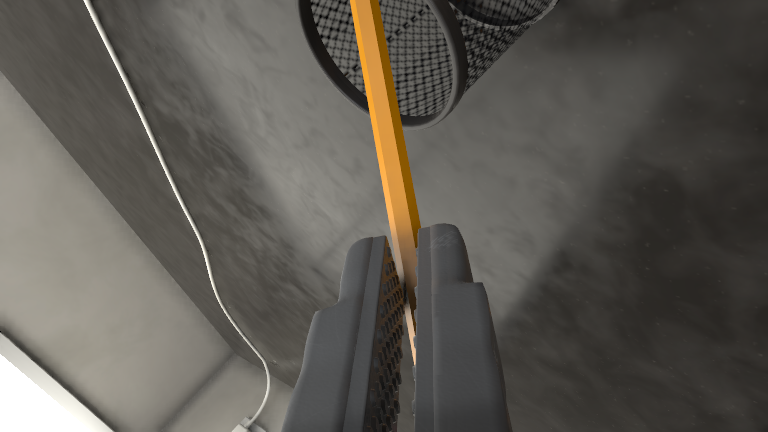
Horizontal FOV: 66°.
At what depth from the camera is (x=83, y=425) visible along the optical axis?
1274mm

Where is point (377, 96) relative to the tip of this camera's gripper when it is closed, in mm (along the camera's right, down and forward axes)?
(-9, -45, 9)

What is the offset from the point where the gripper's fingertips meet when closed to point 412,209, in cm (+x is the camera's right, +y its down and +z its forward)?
(0.1, -1.4, 0.3)

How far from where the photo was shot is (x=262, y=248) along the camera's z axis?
80.9 centimetres

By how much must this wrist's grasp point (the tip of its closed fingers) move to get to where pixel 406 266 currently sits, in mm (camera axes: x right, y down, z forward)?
(-1, 1, -1)

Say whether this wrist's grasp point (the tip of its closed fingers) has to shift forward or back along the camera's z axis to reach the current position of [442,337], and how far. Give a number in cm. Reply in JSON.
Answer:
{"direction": "back", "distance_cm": 4.7}

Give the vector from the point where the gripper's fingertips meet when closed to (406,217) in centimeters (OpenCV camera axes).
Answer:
(-0.1, -1.2, 0.2)

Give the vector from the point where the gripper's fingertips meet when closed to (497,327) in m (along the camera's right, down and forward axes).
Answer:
(0.096, 0.089, 0.385)

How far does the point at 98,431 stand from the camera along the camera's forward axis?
129.8 cm

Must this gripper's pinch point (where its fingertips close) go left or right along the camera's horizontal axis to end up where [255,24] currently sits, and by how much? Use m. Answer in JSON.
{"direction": "left", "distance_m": 0.106}

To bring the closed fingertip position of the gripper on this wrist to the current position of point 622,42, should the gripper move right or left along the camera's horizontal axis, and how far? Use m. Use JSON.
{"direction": "right", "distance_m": 0.104}

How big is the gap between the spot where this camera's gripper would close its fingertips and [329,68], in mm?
142

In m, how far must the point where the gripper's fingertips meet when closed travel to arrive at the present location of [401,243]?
0.006

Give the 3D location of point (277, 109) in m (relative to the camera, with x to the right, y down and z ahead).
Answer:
(-0.094, -0.094, 0.523)

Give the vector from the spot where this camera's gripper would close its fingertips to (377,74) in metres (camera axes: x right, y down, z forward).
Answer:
(-0.009, -0.052, 0.010)

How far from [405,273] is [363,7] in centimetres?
7.7

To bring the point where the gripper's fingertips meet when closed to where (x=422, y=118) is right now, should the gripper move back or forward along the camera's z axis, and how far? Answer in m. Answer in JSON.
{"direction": "forward", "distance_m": 0.099}

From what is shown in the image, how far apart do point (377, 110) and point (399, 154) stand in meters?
0.014

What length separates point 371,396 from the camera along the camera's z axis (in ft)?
0.332
